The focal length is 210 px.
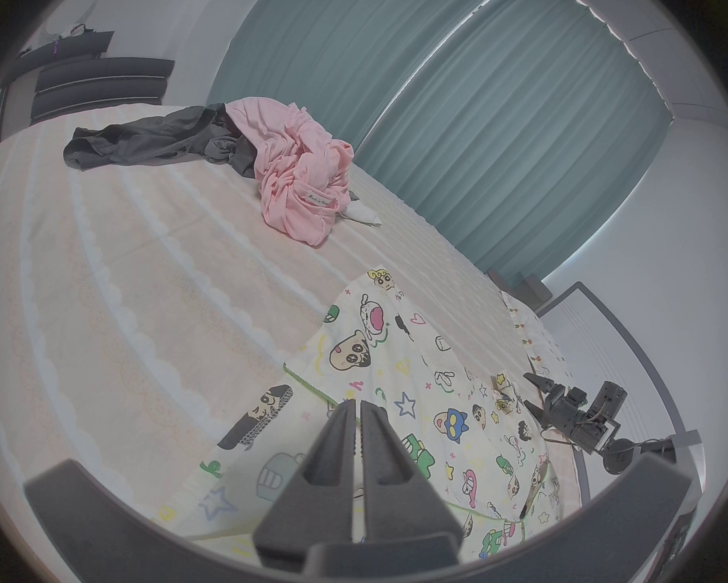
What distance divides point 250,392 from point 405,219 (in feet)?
2.668

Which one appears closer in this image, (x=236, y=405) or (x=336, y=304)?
(x=236, y=405)

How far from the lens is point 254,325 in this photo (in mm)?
171

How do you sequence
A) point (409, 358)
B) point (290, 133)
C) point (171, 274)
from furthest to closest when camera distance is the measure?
point (290, 133) > point (409, 358) > point (171, 274)

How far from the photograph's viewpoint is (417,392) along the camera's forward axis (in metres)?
0.218

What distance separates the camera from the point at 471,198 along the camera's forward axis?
4.038 feet

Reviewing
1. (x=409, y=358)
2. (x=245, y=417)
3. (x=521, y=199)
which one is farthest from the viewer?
(x=521, y=199)

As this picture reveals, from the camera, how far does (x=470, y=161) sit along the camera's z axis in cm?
111.4

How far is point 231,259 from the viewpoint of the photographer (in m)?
0.201

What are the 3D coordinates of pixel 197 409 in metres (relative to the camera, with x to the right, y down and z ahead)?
(-0.111, 0.079, 0.102)

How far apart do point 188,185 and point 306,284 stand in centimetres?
24.2

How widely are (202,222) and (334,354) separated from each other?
0.727ft

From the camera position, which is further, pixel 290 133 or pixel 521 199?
pixel 521 199

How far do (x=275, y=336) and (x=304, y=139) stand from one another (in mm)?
307

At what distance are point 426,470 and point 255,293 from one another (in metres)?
0.243

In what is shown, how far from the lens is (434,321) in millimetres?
373

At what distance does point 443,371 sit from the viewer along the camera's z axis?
0.862ft

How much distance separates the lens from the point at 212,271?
17.7 centimetres

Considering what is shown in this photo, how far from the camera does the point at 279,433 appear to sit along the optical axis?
0.124 m

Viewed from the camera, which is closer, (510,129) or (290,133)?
(290,133)

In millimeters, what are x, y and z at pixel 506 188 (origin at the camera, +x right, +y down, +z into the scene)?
(943, -680, 1129)

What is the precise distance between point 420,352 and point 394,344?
0.147 ft

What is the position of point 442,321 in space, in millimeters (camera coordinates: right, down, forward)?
(155, 59, 394)
